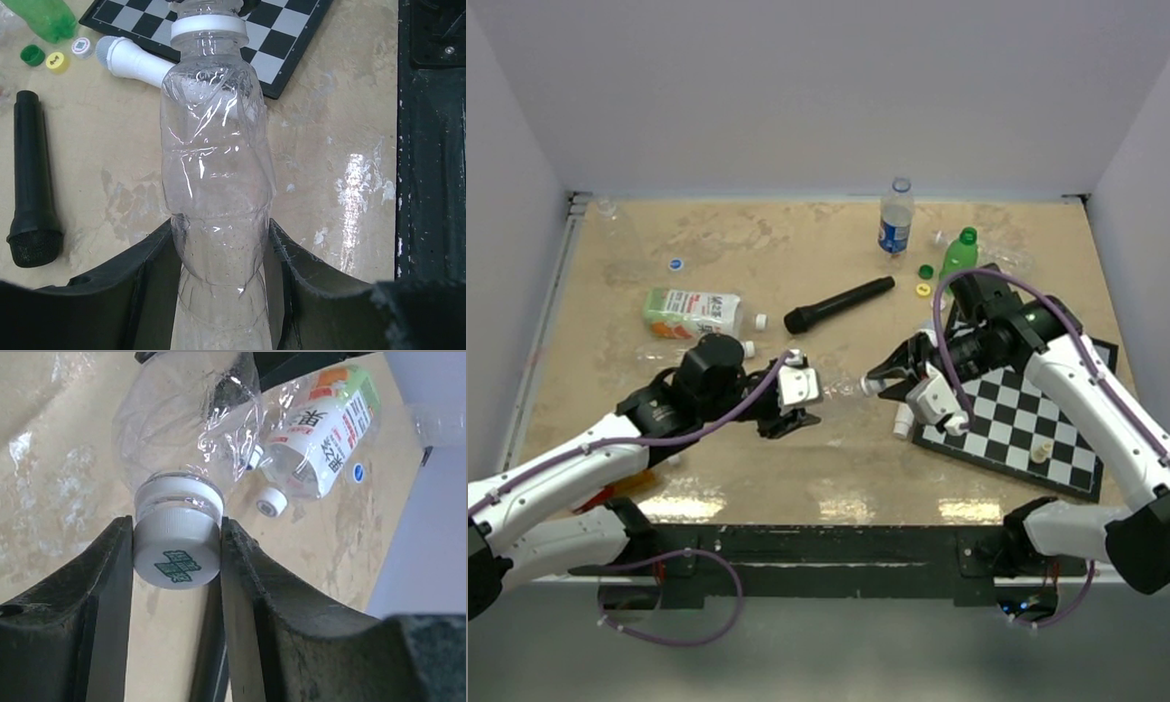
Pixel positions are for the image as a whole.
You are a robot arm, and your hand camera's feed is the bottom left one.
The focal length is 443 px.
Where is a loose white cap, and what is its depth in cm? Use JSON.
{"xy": [271, 500], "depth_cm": 45.7}
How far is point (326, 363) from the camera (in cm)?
19.6
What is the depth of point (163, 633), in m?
0.42
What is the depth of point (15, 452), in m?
0.33
